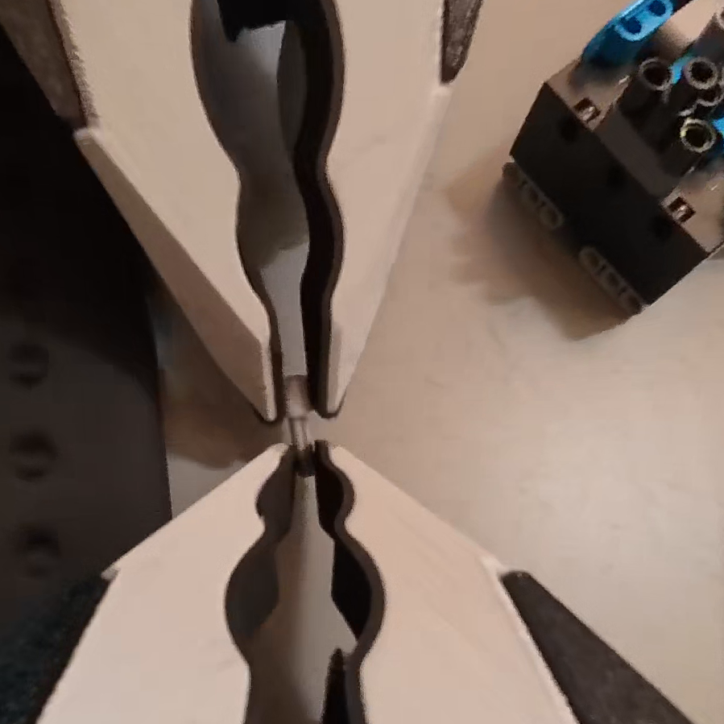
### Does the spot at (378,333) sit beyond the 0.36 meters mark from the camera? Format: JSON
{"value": false}

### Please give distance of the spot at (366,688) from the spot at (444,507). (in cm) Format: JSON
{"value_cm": 9.5}

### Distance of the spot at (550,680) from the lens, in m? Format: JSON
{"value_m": 0.073}

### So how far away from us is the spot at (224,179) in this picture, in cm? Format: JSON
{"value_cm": 11.9}

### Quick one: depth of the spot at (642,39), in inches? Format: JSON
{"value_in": 7.0}

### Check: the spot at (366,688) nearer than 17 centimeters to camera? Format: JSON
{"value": true}

